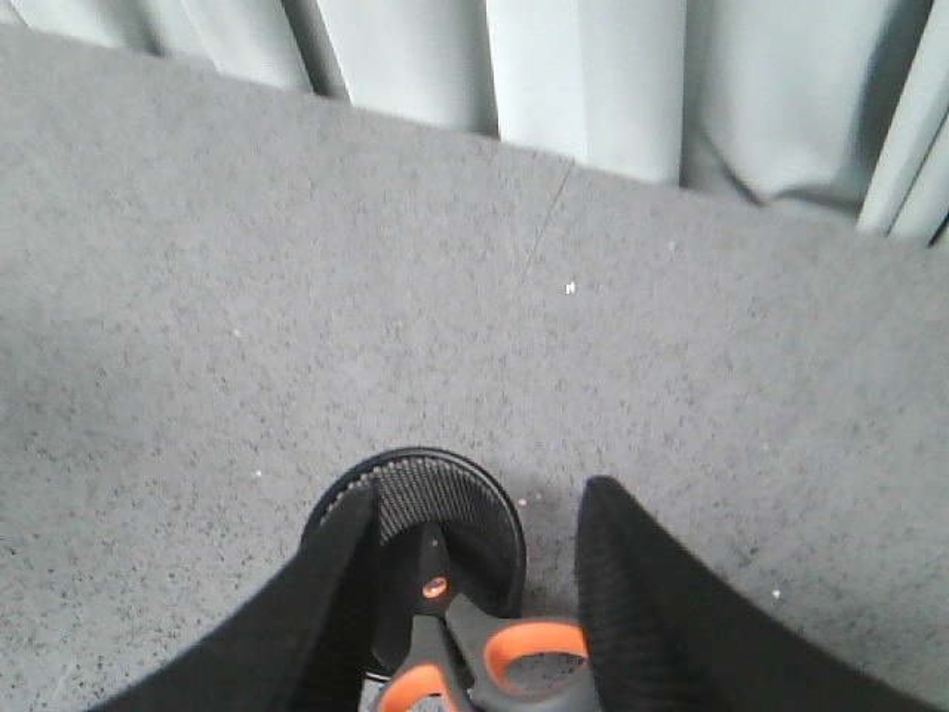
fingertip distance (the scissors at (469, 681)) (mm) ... 139
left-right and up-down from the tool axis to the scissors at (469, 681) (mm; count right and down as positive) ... [-3, 113]
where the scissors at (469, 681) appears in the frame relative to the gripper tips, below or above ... below
